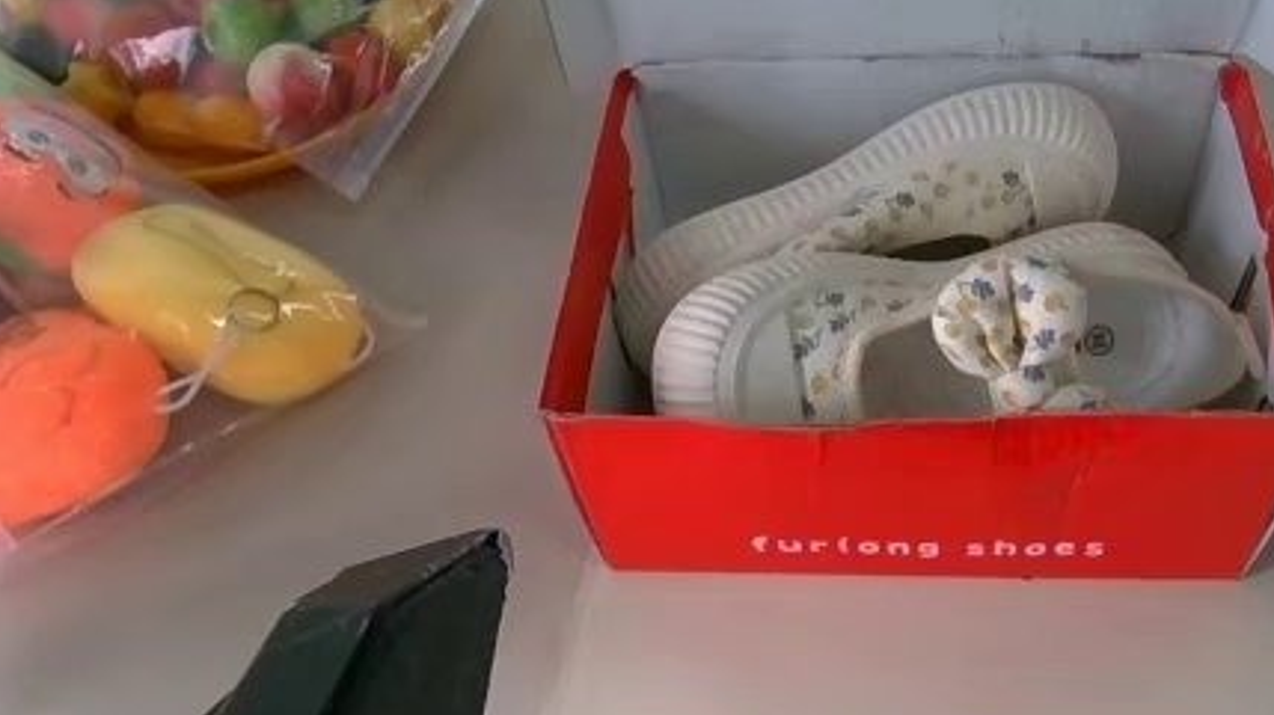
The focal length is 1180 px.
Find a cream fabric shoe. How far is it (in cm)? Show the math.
Location: (996, 164)
Edges: (619, 291), (1110, 129)
Size in pixels = √((1110 − 619)² + (291 − 129)²) = 517 px
Actual size ≈ 14.6 cm
Distance = focal length × actual size / size in pixels = 1180 × 14.6 / 517 = 33.3 cm
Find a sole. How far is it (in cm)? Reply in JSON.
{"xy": [1055, 126], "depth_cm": 33.0}
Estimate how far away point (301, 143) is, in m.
0.414
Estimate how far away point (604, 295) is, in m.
0.322
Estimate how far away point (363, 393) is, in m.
0.376
